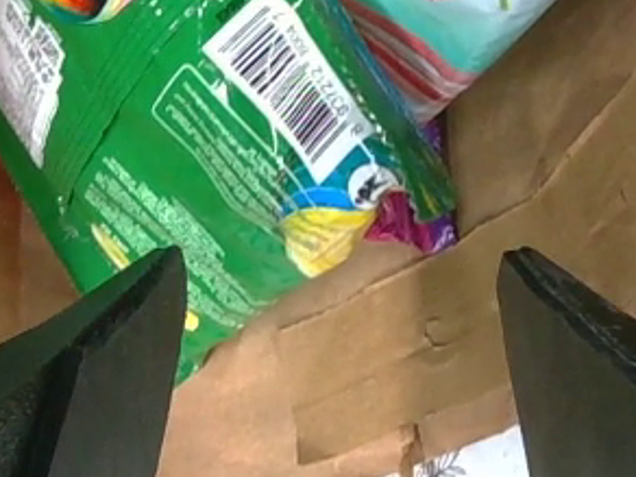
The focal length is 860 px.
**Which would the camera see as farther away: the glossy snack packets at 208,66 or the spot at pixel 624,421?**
The glossy snack packets at 208,66

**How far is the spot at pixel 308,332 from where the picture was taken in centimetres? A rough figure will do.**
26cm

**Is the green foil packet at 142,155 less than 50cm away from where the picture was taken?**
Yes

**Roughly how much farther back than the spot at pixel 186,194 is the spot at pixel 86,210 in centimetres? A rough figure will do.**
4cm

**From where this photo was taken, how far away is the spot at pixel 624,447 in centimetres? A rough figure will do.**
9cm

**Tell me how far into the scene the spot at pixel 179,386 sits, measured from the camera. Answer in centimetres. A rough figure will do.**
28cm

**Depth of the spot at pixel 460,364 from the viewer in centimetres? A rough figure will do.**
22cm

